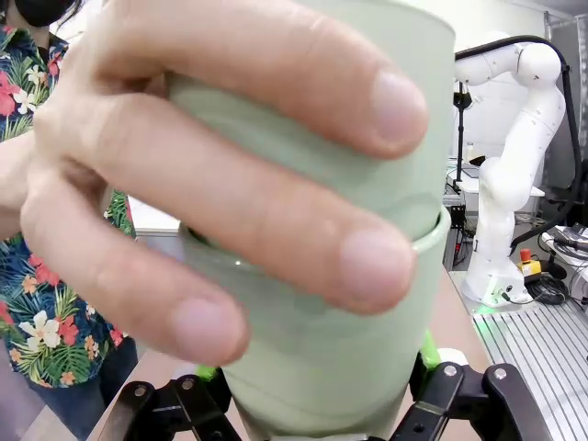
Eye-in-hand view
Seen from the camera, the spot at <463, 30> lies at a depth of 294 cm.
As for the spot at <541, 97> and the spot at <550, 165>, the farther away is the spot at <550, 165>.
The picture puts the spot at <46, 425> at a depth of 113 cm.
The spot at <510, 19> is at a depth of 282 cm.
